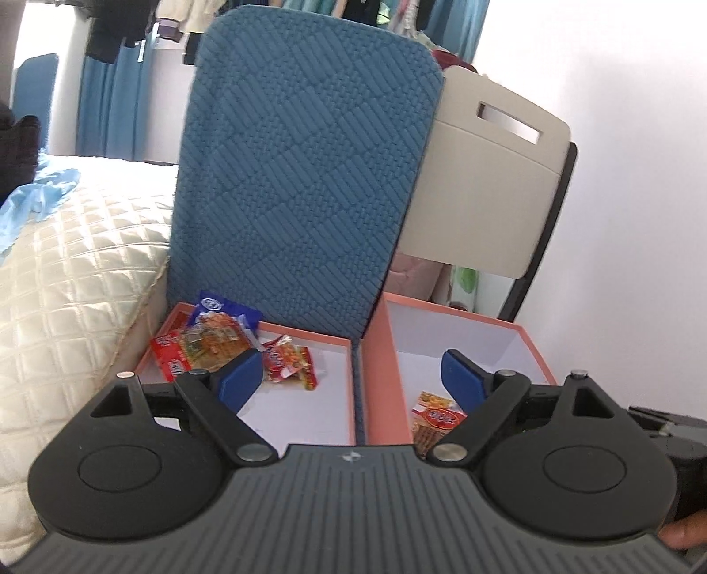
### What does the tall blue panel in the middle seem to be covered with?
Textured, quilted-looking fabric

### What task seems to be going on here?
The gripper seems to be moving or sorting small packets between two containers.

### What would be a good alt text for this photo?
A black two-fingered gripper faces two pink-rimmed white containers holding small, colourful packets, with a bed to the left.

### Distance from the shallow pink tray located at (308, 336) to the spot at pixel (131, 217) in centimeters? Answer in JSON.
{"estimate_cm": 37.1}

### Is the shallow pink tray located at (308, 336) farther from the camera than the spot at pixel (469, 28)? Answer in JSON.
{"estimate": false}

